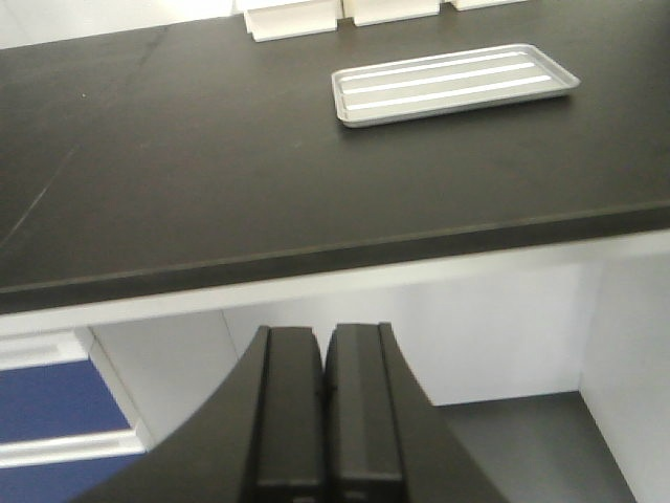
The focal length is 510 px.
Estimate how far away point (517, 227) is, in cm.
36.6
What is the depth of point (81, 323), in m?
0.41
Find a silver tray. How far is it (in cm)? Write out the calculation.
Pixel: (405, 89)
Endpoints: (335, 100), (560, 66)
Size in pixels = √((560 − 335)² + (100 − 66)²) = 228 px
True size ≈ 24.0 cm
Depth = focal length × true size ÷ size in pixels = 510 × 24.0 ÷ 228 = 53.7 cm
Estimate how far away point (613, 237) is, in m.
0.37
